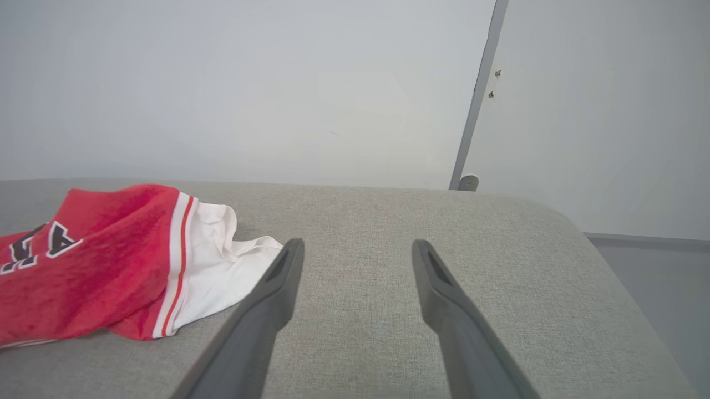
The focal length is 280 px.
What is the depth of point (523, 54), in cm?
48.3
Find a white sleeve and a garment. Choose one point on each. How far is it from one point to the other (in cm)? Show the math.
White sleeve: pixel (228, 264), depth: about 26.8 cm
Garment: pixel (131, 266), depth: about 22.3 cm
Offset across the image: about 6.1 cm
Depth offset = 26.8 - 22.3 = 4.5 cm
Total distance = sqrt(offset across the image^2 + depth offset^2) = sqrt(6.1^2 + 4.5^2) = 7.6 cm
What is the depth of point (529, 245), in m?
0.330
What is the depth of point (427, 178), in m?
0.589
